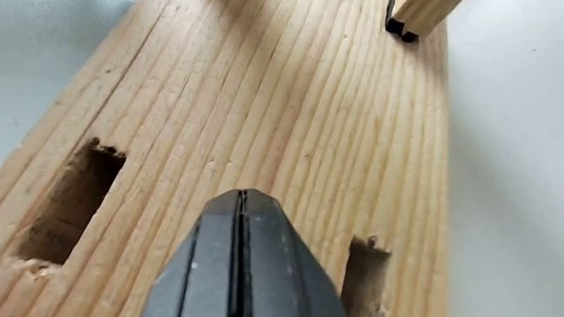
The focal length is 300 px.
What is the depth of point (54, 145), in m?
0.097
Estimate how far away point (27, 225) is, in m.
0.086
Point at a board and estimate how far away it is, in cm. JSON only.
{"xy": [265, 80], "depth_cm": 12.1}
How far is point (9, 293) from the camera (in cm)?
7.8
